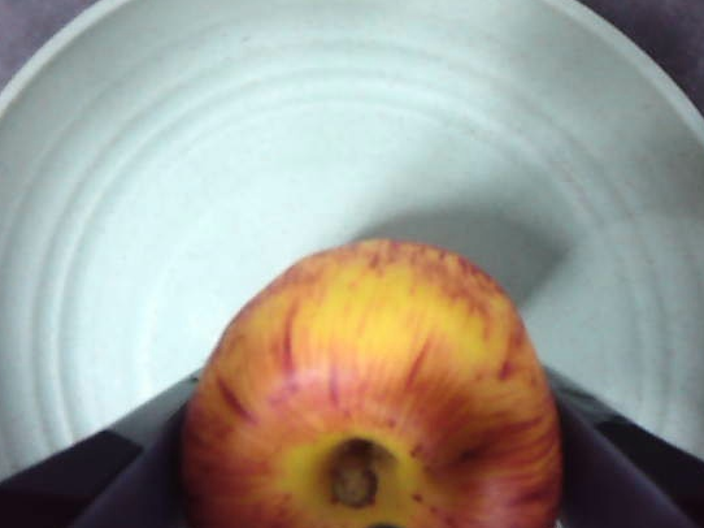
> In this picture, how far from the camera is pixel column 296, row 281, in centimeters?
9.1cm
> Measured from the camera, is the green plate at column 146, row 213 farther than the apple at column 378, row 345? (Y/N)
Y
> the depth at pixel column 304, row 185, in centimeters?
14.7cm
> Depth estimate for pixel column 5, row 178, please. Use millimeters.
144mm
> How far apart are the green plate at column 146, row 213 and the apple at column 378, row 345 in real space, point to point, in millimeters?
95mm
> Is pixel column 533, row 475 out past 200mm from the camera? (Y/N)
N
